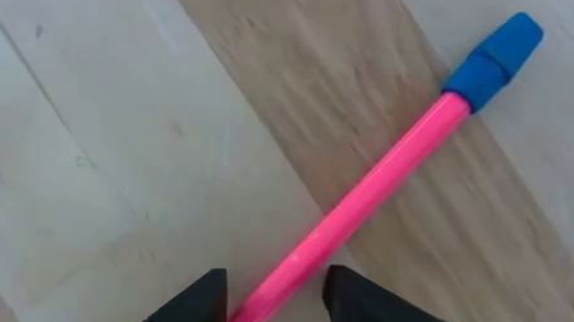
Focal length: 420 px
| the blue cap left-right offset | 4.4 centimetres right. |
